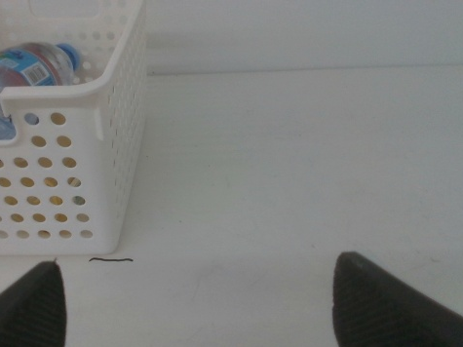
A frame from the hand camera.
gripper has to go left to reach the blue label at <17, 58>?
yep
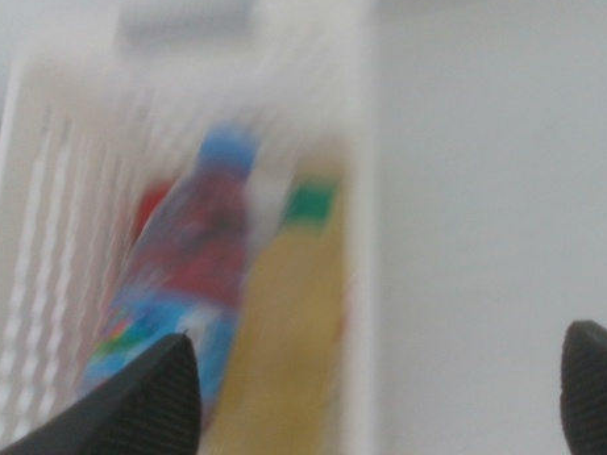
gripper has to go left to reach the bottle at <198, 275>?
yep
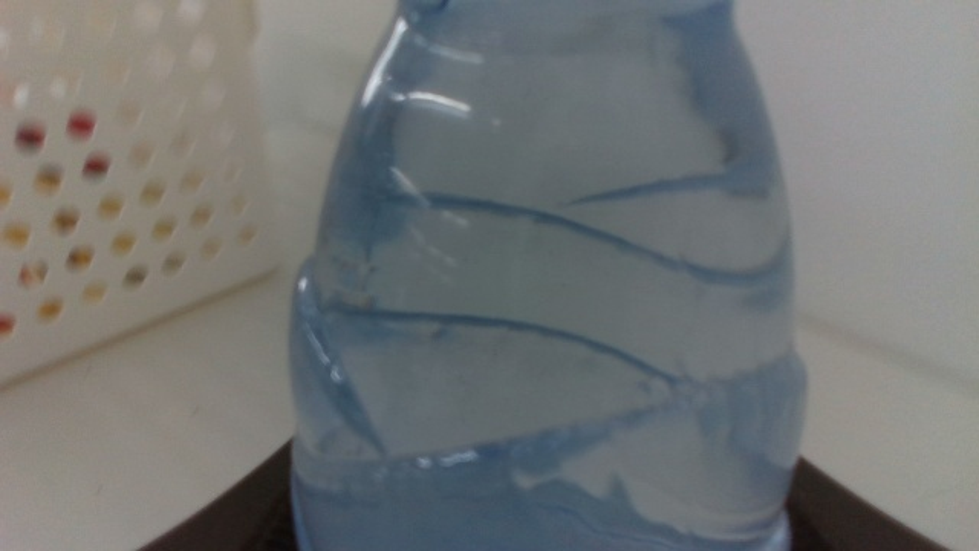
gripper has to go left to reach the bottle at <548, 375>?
nope
